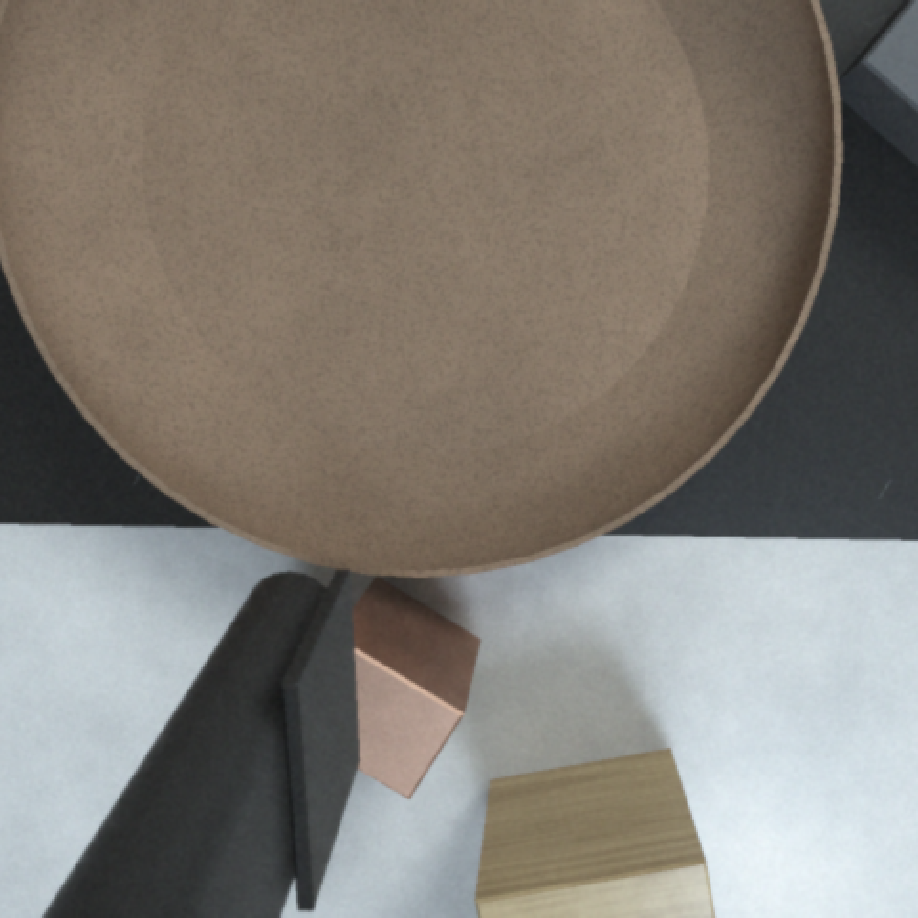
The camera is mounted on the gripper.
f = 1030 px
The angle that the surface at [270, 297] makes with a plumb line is 90 degrees.
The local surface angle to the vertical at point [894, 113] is 0 degrees.
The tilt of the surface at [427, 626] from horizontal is 90 degrees.
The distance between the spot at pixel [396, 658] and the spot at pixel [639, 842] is 79mm.
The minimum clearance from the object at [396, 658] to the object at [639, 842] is 28mm.
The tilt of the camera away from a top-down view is 8 degrees.
